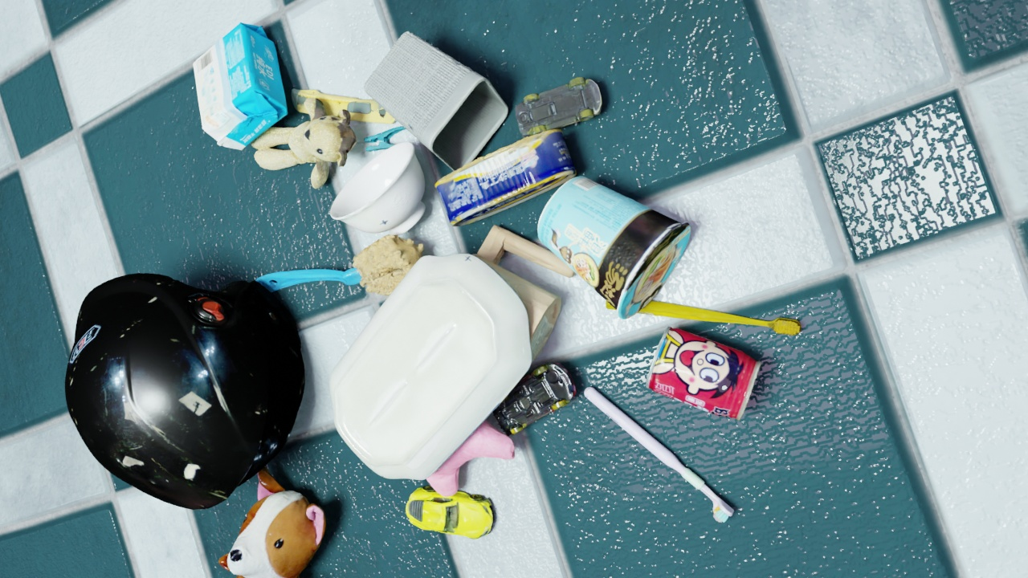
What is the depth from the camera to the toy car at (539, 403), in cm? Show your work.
Edges: (493, 416), (568, 373)
Actual span parallel to the image plane: about 9.3 cm
Apparent span = sqrt((568 - 493)^2 + (416 - 373)^2) = 86 px
Focal length: about 740 px
Distance = focal length * actual span / apparent span = 740 * 9.3 / 86 = 80.0 cm
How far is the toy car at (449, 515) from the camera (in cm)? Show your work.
Edges: (406, 503), (494, 520)
Actual span parallel to the image plane: about 10.2 cm
Apparent span = sqrt((494 - 406)^2 + (520 - 503)^2) = 90 px
Distance = focal length * actual span / apparent span = 740 * 10.2 / 90 = 83.9 cm
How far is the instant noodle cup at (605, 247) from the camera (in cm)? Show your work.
Edges: (553, 194), (666, 280)
Actual span parallel to the image plane: about 13.9 cm
Apparent span = sqrt((666 - 553)^2 + (280 - 194)^2) = 142 px
Distance = focal length * actual span / apparent span = 740 * 13.9 / 142 = 72.4 cm
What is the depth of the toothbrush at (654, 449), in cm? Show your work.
Edges: (589, 386), (728, 517)
Actual span parallel to the image plane: about 19.6 cm
Apparent span = sqrt((728 - 589)^2 + (517 - 386)^2) = 191 px
Distance = focal length * actual span / apparent span = 740 * 19.6 / 191 = 75.9 cm
